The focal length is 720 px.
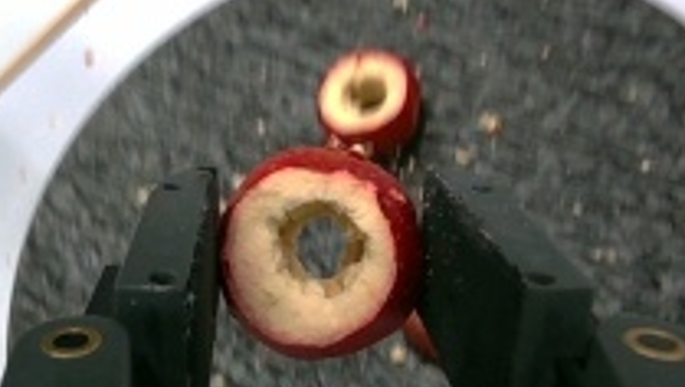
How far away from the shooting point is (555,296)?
71 mm

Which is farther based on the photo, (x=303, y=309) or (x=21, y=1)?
(x=21, y=1)

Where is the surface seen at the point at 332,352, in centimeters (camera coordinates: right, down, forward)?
(-0.1, 1.9, 8.5)

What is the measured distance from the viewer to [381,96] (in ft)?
0.681

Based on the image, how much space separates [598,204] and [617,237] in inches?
0.39

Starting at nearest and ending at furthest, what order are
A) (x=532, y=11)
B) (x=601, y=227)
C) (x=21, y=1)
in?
(x=601, y=227), (x=532, y=11), (x=21, y=1)

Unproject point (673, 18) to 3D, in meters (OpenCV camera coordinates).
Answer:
(0.086, -0.046, 0.196)

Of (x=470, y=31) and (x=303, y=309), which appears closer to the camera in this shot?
(x=303, y=309)

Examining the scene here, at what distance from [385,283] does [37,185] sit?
0.697 feet

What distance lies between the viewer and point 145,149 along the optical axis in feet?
0.758

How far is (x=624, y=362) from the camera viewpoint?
0.067 meters

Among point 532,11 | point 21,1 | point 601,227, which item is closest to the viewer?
point 601,227

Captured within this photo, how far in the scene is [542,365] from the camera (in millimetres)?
73

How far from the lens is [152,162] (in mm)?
229

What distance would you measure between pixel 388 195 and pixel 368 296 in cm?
1.3

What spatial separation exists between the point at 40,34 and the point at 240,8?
114 mm

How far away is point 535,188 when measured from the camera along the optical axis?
0.196 metres

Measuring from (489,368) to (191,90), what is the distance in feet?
0.591

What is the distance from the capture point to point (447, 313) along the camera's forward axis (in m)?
0.091

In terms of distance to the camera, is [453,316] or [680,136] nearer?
[453,316]

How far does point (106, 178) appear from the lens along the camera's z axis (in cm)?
22.7

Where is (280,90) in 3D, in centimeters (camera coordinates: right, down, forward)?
(-2.1, -3.4, 23.2)

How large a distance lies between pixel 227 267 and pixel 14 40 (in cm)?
26.5
